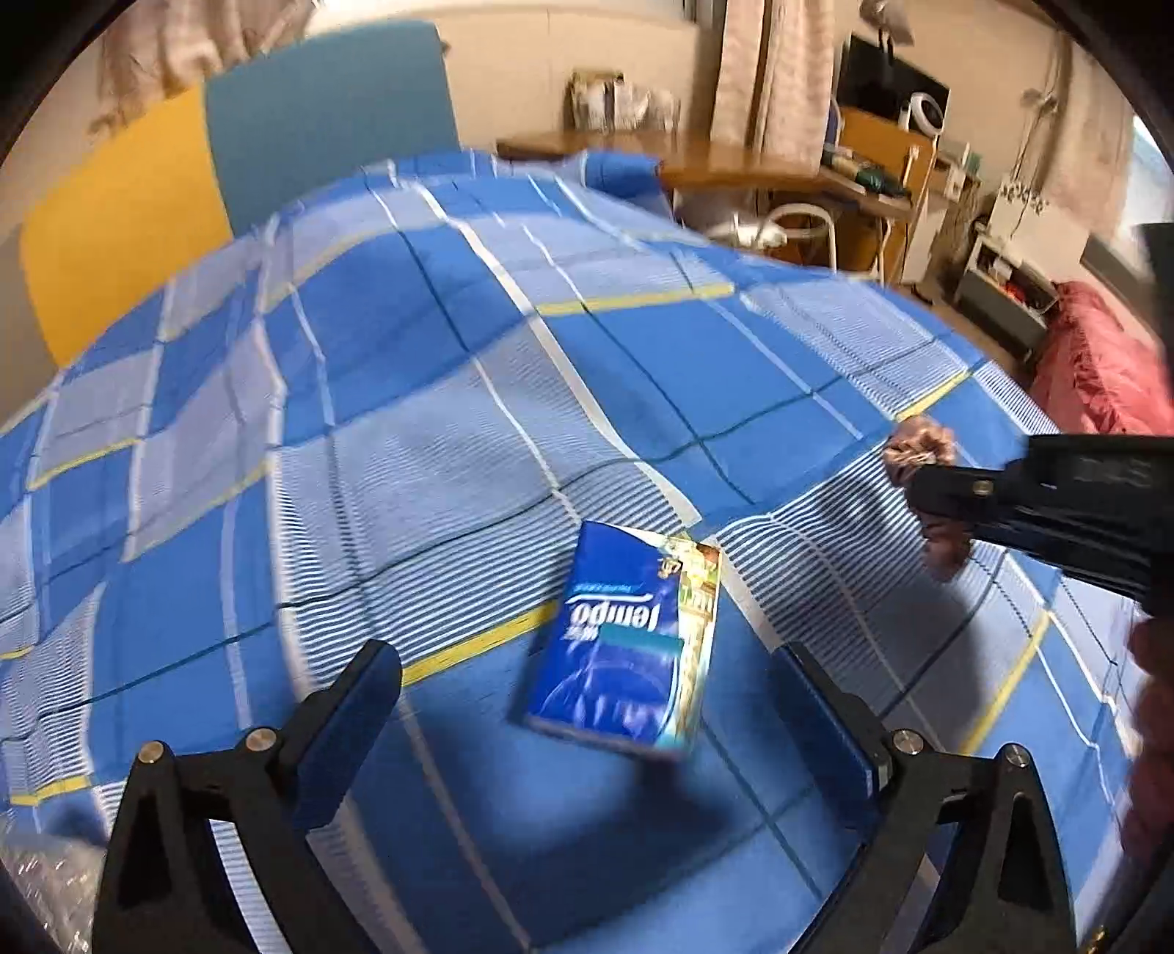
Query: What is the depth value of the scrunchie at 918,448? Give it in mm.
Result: About 155 mm from the camera.
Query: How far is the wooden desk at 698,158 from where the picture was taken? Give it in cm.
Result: Around 59.7 cm.
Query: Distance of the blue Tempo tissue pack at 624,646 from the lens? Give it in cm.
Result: The blue Tempo tissue pack at 624,646 sits about 13.5 cm away.
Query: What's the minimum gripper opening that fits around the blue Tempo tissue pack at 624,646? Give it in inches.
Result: The blue Tempo tissue pack at 624,646: about 2.1 in.
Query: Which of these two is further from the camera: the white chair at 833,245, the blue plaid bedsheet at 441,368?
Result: Probably the white chair.
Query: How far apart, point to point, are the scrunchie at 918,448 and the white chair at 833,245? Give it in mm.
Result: Somewhere around 1443 mm.
